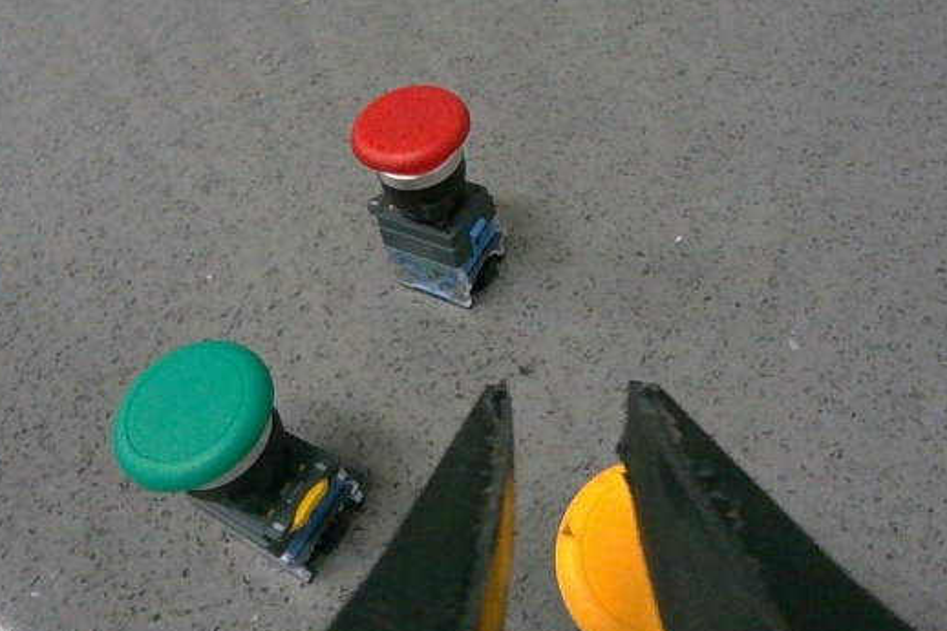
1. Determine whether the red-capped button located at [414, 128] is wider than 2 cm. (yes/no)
yes
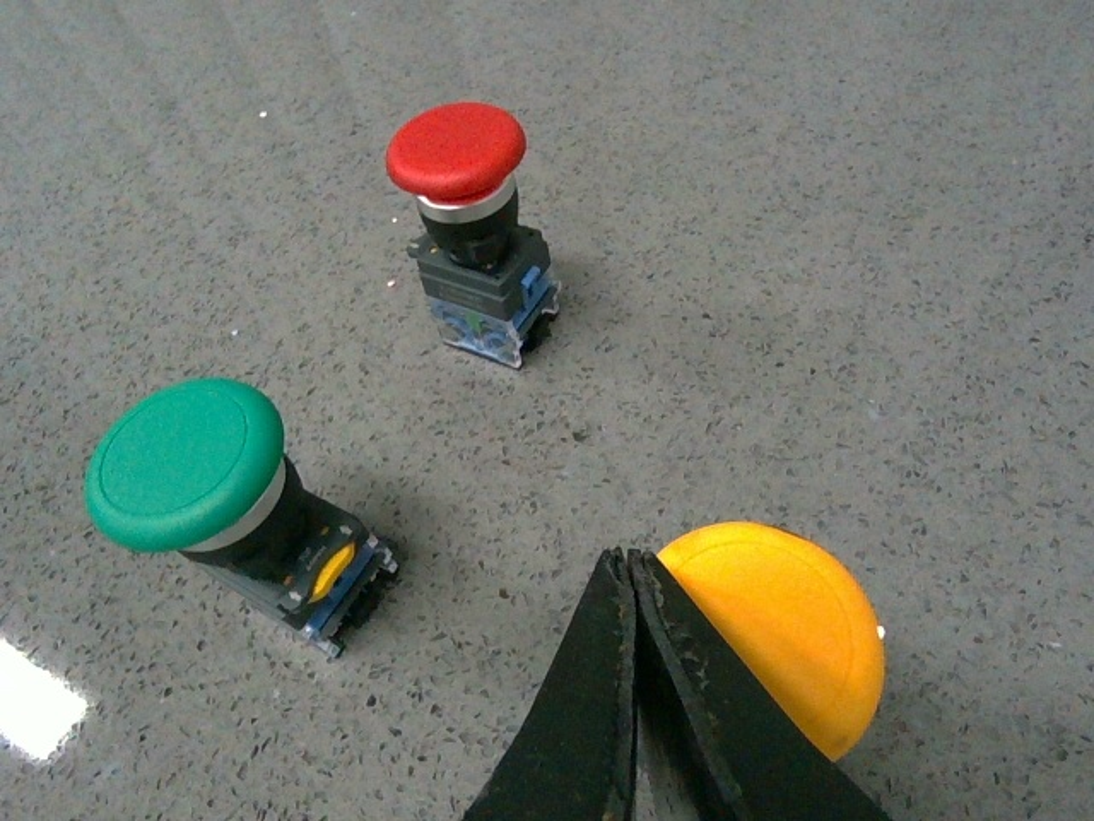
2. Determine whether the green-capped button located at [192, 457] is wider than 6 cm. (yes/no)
no
